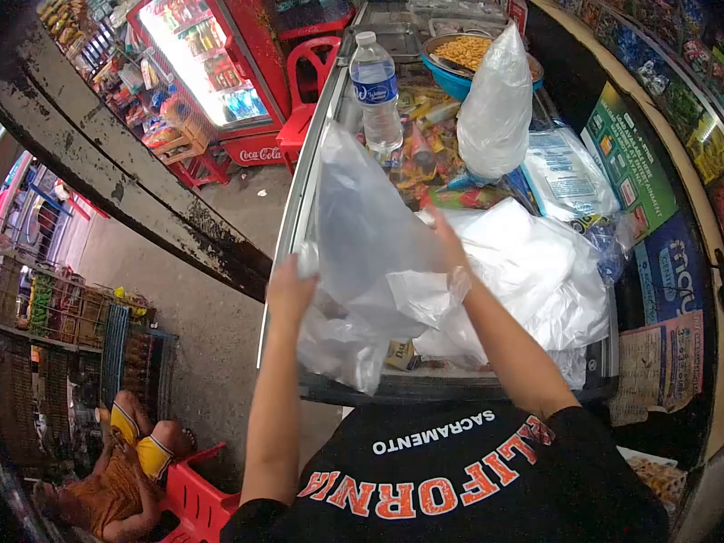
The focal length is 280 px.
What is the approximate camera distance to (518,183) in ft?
1.539

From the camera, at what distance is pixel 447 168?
0.660 metres

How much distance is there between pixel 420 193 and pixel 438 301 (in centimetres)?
45.6

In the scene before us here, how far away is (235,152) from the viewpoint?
167.4 centimetres

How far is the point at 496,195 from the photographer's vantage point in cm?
61.8

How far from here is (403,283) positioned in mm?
263

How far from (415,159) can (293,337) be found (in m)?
0.535

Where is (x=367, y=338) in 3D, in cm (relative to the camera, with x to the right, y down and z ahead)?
(0.8, 9.4, 38.5)

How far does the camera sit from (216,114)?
136.8cm

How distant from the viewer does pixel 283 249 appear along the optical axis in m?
0.508

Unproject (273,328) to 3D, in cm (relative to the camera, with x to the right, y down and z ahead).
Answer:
(-11.4, 7.2, 34.1)

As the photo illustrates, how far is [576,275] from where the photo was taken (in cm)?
35.9

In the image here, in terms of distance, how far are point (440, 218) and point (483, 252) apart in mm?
121

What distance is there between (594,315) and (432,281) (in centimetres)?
32.2

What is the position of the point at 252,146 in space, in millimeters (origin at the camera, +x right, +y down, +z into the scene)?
(-729, -830, 1617)

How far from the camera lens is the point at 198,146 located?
4.444ft

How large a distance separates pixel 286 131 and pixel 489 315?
58.21 inches
